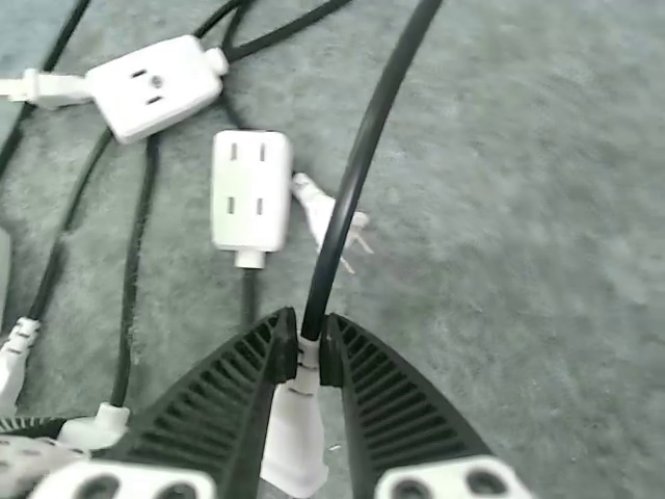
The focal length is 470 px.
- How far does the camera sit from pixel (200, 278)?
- 0.209 m
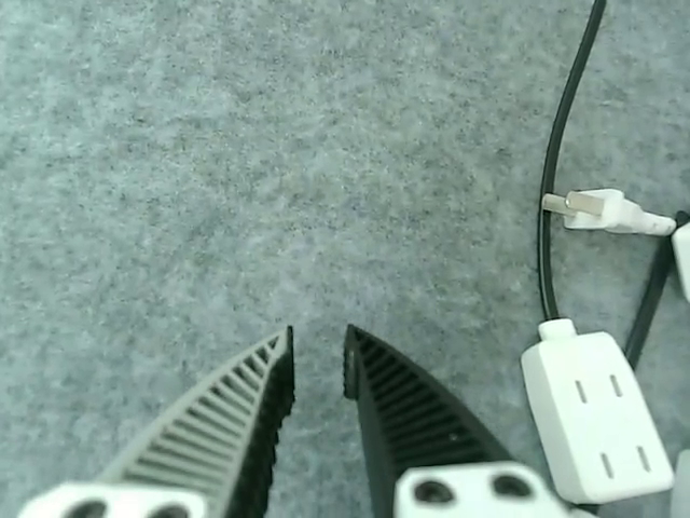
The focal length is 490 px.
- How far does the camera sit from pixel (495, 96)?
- 0.212 m
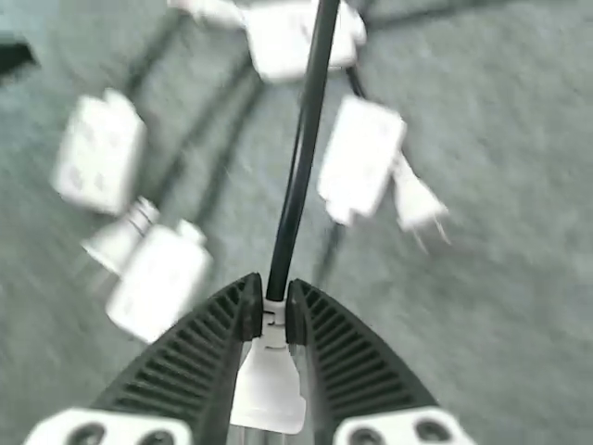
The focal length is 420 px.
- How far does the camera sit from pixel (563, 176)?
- 0.224 m
